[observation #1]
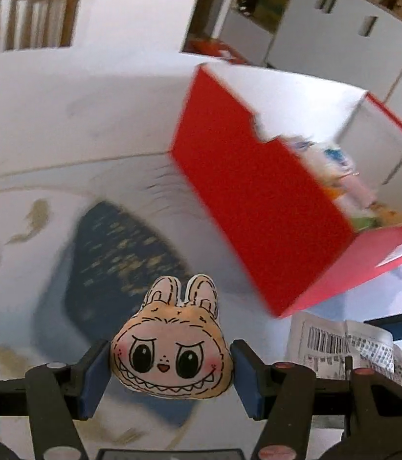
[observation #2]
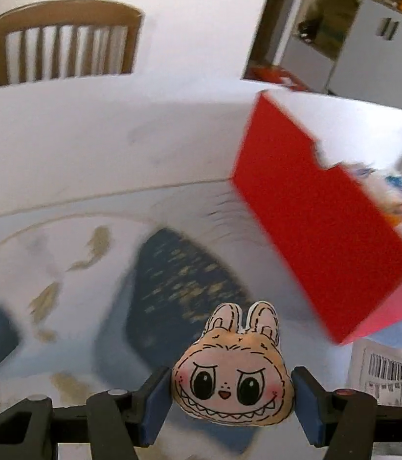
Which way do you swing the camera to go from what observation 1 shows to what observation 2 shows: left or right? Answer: left
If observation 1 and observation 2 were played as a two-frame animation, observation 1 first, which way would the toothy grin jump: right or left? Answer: right
